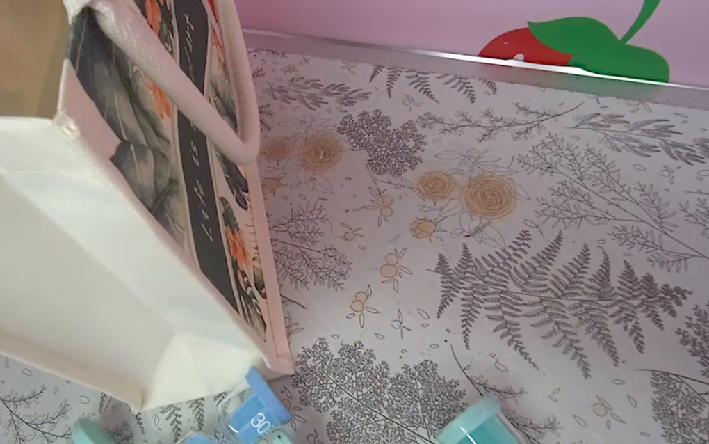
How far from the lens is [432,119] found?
45.9 centimetres

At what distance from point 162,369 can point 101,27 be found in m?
0.243

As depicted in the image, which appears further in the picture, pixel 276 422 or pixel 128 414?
pixel 128 414

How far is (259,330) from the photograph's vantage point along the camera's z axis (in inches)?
11.99

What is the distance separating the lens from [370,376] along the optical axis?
1.139ft

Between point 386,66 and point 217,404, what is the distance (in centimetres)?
34.5

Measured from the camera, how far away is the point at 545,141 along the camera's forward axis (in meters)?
0.438

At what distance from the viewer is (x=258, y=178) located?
42.6cm

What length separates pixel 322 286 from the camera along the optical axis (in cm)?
38.4

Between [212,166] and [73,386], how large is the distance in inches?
9.28

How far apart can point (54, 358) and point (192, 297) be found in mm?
87

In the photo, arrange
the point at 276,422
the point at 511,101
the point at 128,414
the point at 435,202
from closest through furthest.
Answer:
the point at 276,422 → the point at 128,414 → the point at 435,202 → the point at 511,101

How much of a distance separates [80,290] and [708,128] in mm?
465

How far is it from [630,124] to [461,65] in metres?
0.147

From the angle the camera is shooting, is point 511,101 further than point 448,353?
Yes

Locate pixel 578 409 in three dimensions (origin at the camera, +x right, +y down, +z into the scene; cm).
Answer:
(14.0, 11.5, 33.3)

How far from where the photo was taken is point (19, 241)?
16.9 centimetres

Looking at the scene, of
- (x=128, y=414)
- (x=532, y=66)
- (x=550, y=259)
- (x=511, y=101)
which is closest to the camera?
(x=128, y=414)

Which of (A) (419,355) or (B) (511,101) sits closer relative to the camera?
(A) (419,355)

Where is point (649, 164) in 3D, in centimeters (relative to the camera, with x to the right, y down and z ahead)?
(21.6, -3.8, 42.0)

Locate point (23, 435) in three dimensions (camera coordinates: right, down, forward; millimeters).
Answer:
(-275, 166, 330)

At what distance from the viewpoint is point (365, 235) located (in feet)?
1.327

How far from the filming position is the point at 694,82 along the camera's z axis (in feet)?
1.544
